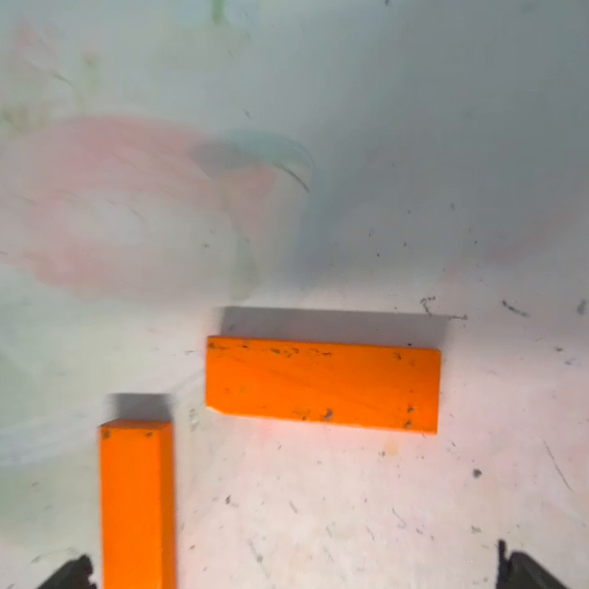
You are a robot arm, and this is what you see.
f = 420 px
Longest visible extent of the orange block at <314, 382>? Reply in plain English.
About 8.7 cm, I think.

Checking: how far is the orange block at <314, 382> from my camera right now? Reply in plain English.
Roughly 15.7 cm.

